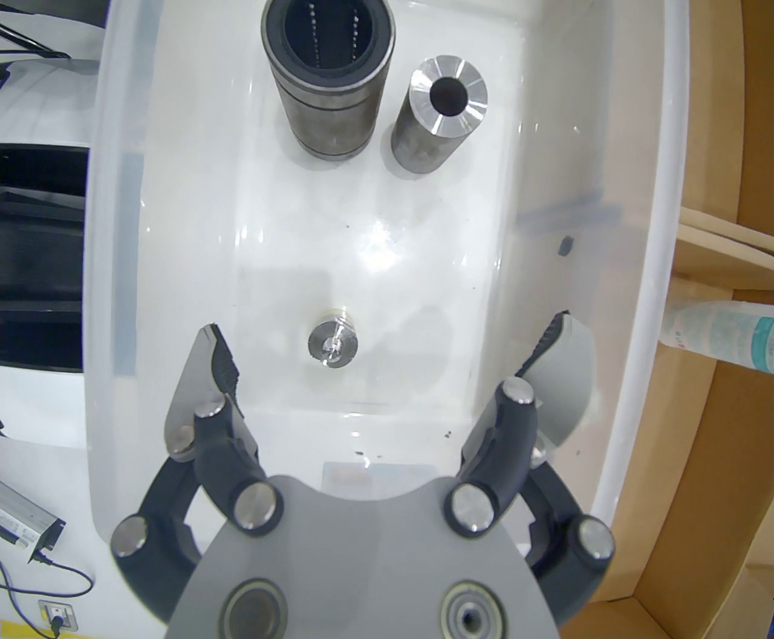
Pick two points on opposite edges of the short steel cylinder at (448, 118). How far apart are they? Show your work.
Real size ≈ 3.6 cm
Opposite edges: (403, 103), (475, 128)
Size in pixels = √((475 - 403)² + (128 - 103)²) = 76 px
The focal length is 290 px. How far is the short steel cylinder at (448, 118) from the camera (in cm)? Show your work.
Distance = focal length · real size / size in pixels = 290 · 3.6 / 76 = 13.7 cm
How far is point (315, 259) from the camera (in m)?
0.184
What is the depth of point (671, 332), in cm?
19.4
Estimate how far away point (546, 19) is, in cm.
16.0
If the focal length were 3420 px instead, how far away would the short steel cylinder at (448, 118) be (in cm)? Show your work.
Distance = focal length · real size / size in pixels = 3420 · 3.6 / 76 = 162.0 cm
